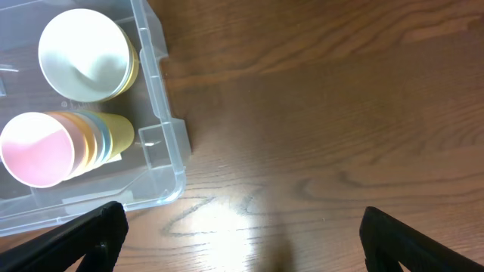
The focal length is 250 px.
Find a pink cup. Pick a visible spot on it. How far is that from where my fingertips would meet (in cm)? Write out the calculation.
Where the fingertips would meet: pixel (239, 225), depth ≈ 9.5 cm
Pink cup: pixel (35, 140), depth ≈ 24.4 cm
Ahead = object depth - fingertip depth = 24.4 - 9.5 = 14.9 cm
Right of the fingertips ≈ -20.5 cm
Down from the fingertips ≈ -3.0 cm
Total distance = √(ahead² + right² + down²) = √(14.9² + (-20.5)² + (-3.0)²) = 25.5 cm
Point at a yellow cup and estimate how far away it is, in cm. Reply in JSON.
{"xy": [119, 127], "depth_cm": 34.4}
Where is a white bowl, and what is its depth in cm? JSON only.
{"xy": [85, 54], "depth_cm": 36.2}
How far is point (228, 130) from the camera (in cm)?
39.9
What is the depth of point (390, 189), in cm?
40.2
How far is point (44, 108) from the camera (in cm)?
39.6
